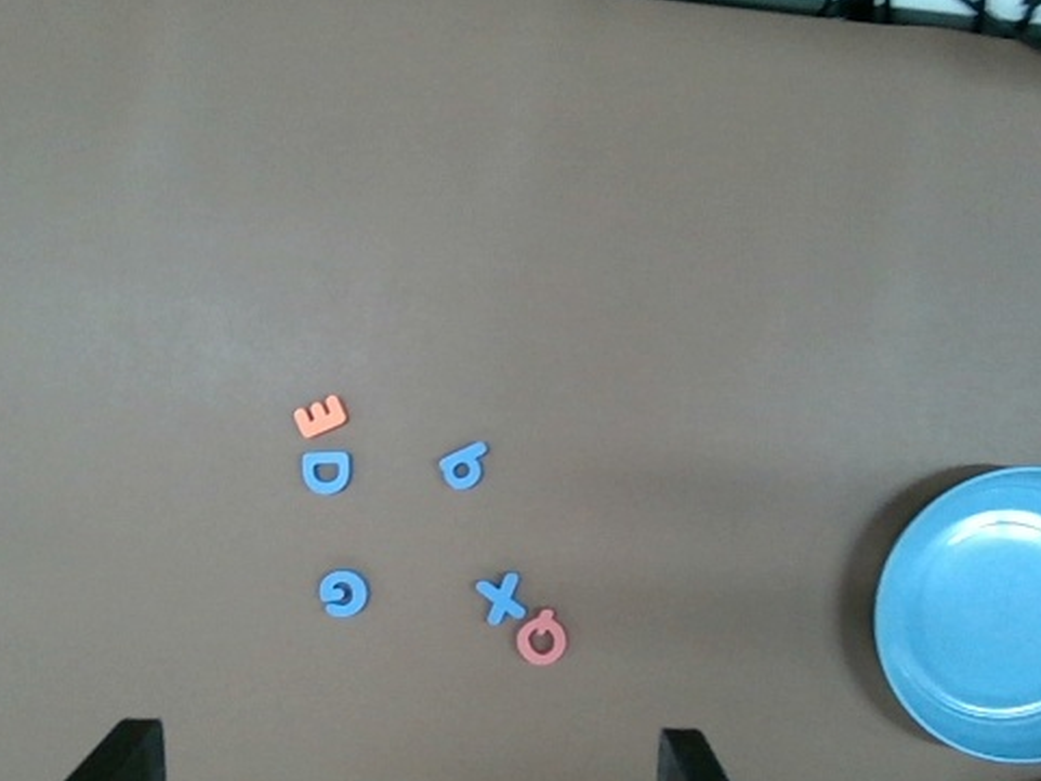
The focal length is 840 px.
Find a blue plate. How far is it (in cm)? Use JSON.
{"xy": [1013, 591], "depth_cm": 56.6}
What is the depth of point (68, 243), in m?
0.574
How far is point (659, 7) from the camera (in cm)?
55.8
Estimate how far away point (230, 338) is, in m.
0.575
